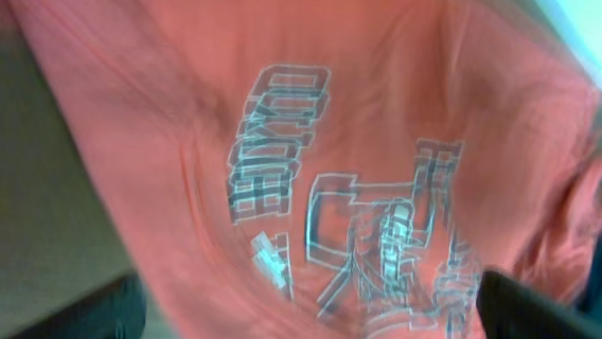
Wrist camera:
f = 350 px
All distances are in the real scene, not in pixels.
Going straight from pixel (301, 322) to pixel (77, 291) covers 13.8 cm.
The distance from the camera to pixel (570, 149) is 45.2 cm.
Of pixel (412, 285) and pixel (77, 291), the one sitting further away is pixel (412, 285).
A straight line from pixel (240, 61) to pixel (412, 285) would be 23.4 cm long.
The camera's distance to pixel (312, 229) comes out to 24.1 cm.
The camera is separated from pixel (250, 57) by 20.9 cm.
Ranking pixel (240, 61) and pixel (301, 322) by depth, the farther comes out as pixel (301, 322).
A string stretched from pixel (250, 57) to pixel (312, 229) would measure 12.0 cm.
